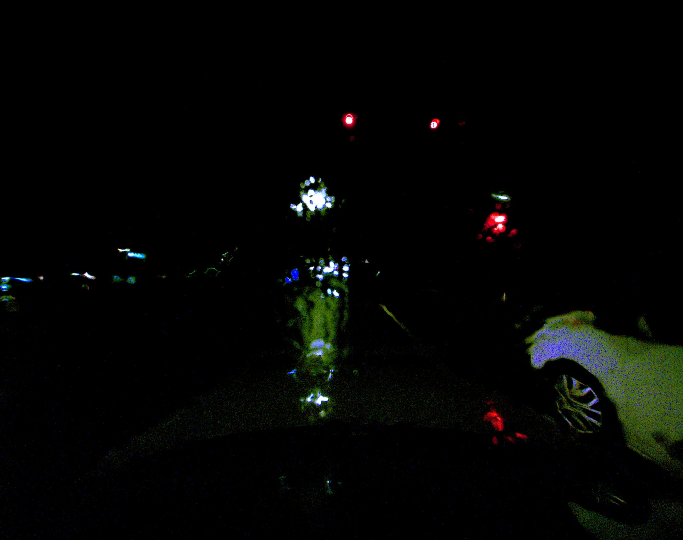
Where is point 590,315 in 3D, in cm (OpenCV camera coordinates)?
(209, 40, 218)

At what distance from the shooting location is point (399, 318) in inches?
306

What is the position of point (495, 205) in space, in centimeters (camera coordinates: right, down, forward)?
(538, -223, 922)

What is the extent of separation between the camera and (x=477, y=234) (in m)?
18.8

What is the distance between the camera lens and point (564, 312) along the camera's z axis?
2.40 m

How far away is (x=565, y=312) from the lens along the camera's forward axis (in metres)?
2.45

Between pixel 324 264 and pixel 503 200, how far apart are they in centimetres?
2144

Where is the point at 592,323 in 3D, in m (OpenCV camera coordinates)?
(2.08, 0.46, 2.16)

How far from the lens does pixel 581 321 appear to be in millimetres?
2265

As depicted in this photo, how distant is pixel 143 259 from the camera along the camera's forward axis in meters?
18.7

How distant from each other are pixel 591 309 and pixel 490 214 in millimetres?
8333

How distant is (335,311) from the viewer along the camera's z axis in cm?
925

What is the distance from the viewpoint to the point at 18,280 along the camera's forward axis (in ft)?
107

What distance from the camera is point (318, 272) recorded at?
28482mm

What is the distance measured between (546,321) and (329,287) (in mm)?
26260
